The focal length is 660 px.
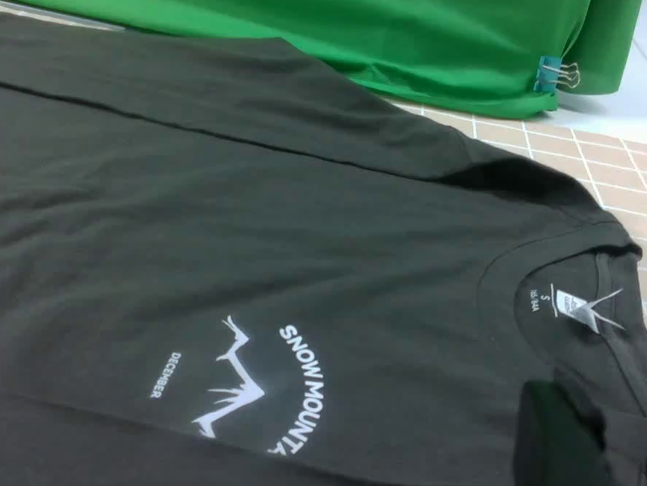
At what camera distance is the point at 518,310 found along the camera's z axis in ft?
1.192

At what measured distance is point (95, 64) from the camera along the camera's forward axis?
1.728 feet

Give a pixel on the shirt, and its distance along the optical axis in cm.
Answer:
[180, 221], 39.5 cm

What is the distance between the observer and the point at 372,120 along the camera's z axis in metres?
0.504

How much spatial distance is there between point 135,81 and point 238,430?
324 mm

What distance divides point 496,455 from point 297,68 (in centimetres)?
35.9

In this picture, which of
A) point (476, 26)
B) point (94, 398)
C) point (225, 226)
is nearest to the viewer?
point (94, 398)

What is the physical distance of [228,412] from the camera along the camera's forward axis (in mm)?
290

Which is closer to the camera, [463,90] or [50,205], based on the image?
[50,205]

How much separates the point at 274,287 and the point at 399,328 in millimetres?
71

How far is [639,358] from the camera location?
1.091 feet

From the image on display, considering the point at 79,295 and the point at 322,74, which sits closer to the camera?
the point at 79,295

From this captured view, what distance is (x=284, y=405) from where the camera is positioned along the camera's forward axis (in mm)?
297

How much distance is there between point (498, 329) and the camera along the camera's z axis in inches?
13.84

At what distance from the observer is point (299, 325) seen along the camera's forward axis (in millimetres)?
339

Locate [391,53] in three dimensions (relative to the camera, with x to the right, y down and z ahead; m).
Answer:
(0.062, -0.172, 0.599)

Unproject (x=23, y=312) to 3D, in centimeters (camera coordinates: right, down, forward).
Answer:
(-14.2, 3.3, 32.1)

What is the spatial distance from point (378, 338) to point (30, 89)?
1.044 feet
